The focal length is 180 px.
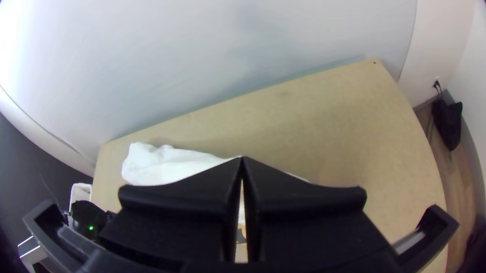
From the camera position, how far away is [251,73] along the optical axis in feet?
1.566

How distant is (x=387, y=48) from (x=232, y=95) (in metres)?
0.590

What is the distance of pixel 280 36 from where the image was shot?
1.262 ft

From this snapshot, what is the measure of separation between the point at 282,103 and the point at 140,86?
16.65 inches

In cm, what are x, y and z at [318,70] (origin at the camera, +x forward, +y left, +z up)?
(48.5, -23.6, 19.7)

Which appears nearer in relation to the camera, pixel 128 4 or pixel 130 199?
pixel 130 199

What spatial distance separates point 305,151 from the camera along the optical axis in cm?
35.6

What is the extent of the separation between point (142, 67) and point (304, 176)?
49.1 centimetres

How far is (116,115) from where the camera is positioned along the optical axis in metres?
0.552

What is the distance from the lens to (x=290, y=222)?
0.137ft

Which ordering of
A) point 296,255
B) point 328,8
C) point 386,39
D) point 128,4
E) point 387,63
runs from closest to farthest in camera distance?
point 296,255, point 128,4, point 328,8, point 386,39, point 387,63

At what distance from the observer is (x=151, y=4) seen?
26.6cm

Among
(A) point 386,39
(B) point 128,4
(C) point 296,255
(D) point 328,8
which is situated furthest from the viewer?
(A) point 386,39

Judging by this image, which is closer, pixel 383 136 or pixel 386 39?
pixel 383 136

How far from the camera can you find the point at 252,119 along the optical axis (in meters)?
0.440

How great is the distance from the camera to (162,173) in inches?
15.52

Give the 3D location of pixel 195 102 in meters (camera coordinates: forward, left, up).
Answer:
(0.551, 0.155, 0.106)

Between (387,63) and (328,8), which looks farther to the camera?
(387,63)

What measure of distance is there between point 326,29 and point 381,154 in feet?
1.113

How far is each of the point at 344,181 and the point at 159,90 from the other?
0.544 metres

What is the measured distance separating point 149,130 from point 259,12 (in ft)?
1.721

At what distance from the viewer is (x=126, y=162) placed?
48.1cm

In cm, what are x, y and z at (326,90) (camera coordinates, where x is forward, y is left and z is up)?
(39.6, -20.9, 11.1)
